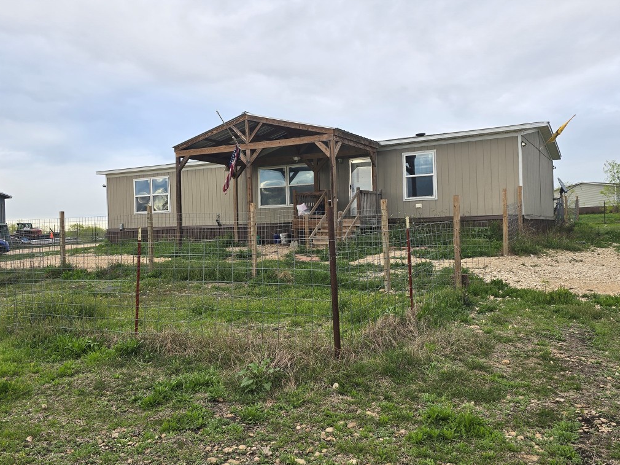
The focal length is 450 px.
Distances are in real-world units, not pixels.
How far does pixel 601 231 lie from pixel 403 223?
6.96 m

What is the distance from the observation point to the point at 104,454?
2876 mm

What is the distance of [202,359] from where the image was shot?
4411 mm

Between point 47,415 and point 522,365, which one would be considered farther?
point 522,365

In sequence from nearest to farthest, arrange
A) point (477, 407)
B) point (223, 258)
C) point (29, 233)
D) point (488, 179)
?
point (477, 407) < point (223, 258) < point (488, 179) < point (29, 233)

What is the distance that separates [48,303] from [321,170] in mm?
11410

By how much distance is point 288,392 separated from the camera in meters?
3.66

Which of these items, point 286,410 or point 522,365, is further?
point 522,365

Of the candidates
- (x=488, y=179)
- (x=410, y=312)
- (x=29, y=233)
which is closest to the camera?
(x=410, y=312)

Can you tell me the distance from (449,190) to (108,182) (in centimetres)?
1489

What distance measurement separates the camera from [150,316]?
588cm

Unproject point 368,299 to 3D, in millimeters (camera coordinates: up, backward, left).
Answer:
(-890, -6055, -772)

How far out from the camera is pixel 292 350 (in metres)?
4.18

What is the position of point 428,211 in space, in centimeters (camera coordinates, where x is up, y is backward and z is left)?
(66, -1440, -376)

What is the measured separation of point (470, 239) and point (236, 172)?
7.83 metres

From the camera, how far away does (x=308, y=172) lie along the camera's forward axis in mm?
16545

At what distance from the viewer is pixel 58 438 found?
313 centimetres

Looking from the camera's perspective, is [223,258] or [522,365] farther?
[223,258]

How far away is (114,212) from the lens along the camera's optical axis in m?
20.2

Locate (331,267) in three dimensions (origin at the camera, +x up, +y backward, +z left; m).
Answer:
(-0.32, -4.23, -0.20)

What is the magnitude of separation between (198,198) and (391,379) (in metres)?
16.0

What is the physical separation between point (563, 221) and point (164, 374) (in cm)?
1783

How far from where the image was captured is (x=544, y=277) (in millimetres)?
8071
